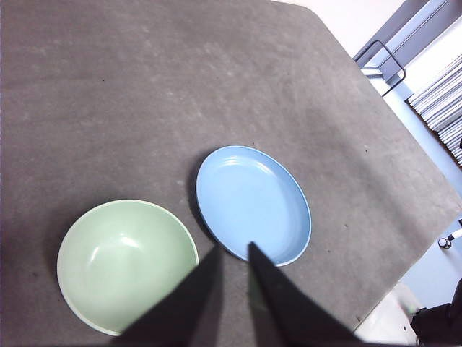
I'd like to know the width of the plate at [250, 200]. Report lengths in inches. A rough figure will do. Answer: about 8 inches
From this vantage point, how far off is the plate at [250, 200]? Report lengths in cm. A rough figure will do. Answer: about 52 centimetres
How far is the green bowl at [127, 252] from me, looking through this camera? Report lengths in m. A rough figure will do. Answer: about 0.39 metres
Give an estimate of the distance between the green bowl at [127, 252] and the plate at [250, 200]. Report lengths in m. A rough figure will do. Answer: about 0.21 metres
